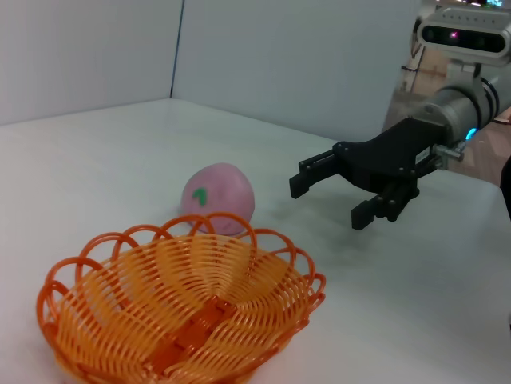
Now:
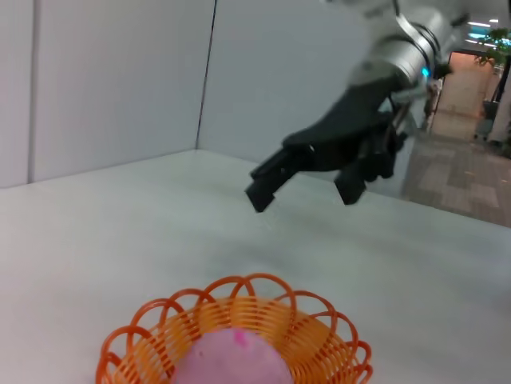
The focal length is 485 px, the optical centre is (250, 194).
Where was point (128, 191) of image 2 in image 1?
[94, 137]
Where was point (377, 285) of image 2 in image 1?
[344, 230]
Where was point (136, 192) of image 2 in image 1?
[102, 138]
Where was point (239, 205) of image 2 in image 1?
[210, 153]
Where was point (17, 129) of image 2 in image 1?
out of view
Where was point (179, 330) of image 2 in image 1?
[133, 265]
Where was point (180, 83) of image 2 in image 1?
[150, 28]
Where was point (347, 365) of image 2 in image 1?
[303, 296]
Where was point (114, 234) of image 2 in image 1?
[77, 178]
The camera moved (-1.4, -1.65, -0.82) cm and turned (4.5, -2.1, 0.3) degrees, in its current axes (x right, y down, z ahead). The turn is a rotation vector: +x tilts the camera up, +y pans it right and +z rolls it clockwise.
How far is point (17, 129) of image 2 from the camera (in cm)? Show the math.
Same point in image 1: out of view, so can't triangulate
Depth by eye: about 52.3 cm
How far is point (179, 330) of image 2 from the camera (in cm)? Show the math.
Same point in image 1: (133, 265)
Lens distortion: small
Corrected for the turn = (133, 265) rotated by (-4.5, 2.1, -0.3) degrees = (151, 304)
Parallax in x = 151 - 179 = -28 px
Pixels from centre = 151 - 250 = -99 px
Depth = (focal length * move right - pixels from centre * move ahead) / parallax = (485 * (-1.4) - (-99) * (-0.82)) / (-28) = (-679 - 81.18) / (-28) = -760.18 / (-28) = 27.1 cm
